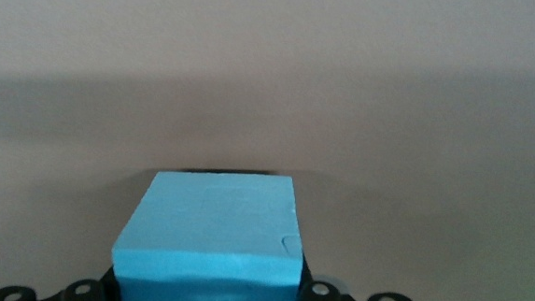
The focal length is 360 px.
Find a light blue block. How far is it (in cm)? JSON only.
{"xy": [208, 251], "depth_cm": 12.0}
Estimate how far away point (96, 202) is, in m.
0.183
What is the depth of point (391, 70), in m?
0.162
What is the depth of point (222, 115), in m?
0.169
